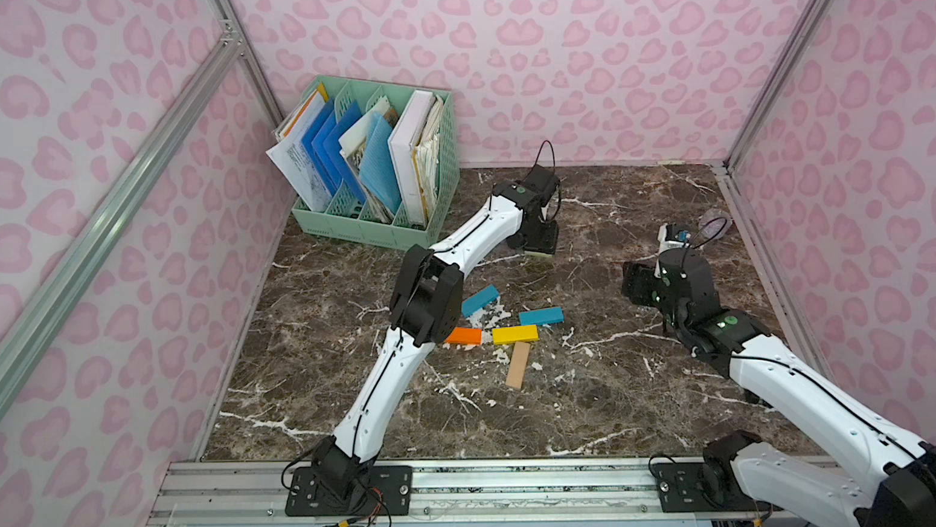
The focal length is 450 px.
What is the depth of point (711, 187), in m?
1.187
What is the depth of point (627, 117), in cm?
116.3
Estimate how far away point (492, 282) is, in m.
1.005
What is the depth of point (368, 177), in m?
0.926
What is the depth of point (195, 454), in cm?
83.6
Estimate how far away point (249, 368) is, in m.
0.892
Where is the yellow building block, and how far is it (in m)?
(527, 333), 0.916 m
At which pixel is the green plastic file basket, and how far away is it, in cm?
(371, 162), 92.5 cm
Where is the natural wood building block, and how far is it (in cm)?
(516, 376), 87.0 cm
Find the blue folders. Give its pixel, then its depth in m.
(322, 140), 0.981 m
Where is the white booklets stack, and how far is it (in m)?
(413, 136), 0.938 m
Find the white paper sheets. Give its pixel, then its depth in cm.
(286, 151), 93.8 cm
